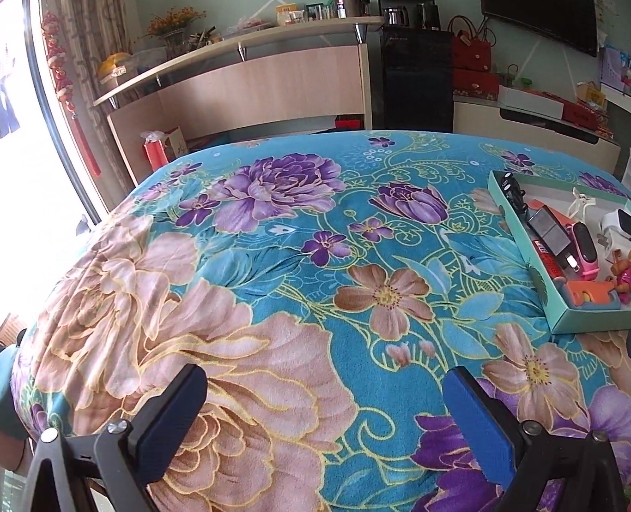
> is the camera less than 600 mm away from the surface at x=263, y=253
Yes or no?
Yes
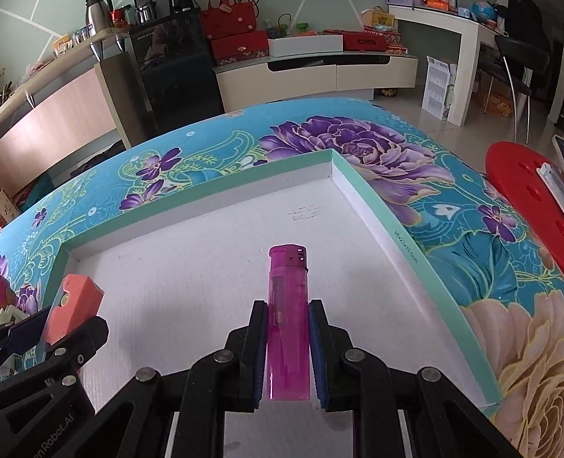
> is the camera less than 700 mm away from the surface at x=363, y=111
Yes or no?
Yes
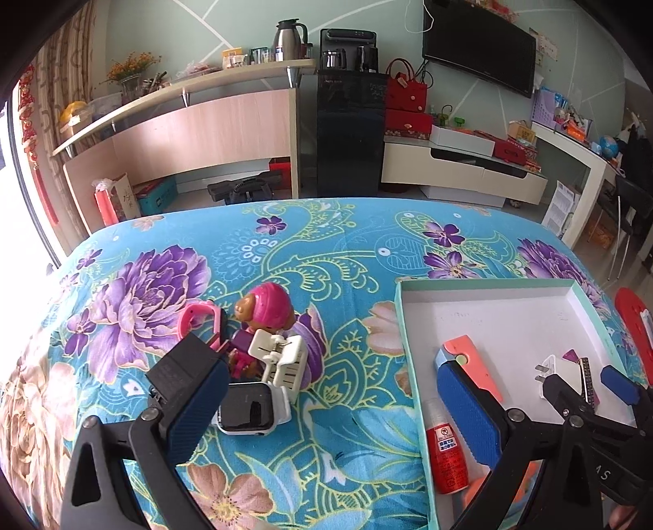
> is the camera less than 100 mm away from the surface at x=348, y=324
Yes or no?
No
